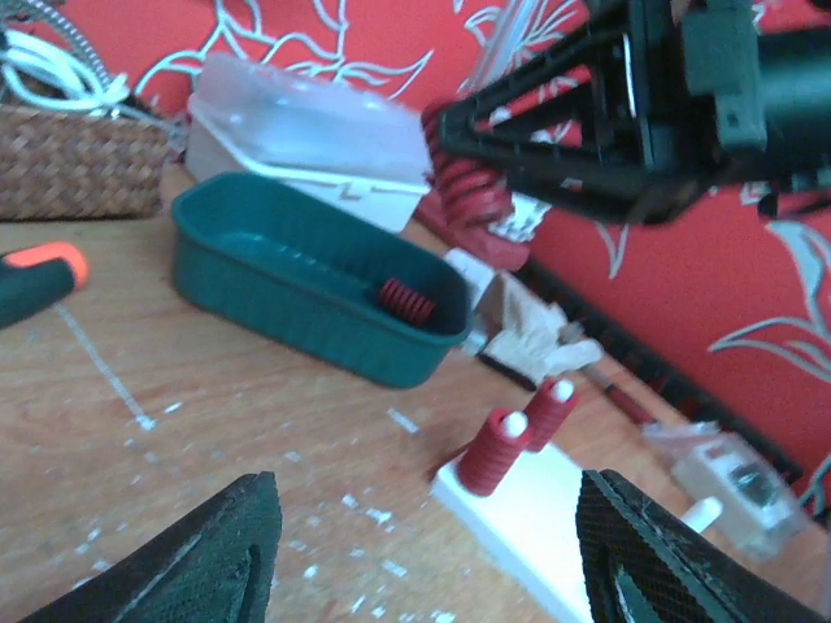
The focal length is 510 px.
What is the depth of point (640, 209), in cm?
19.4
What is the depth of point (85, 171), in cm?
37.2
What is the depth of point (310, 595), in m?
0.245
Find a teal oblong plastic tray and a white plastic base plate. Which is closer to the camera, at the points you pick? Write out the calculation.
Teal oblong plastic tray: pixel (325, 253), depth ~ 49.9 cm
White plastic base plate: pixel (526, 526), depth ~ 32.3 cm
Comparison: 32.3 < 49.9
Answer: white plastic base plate
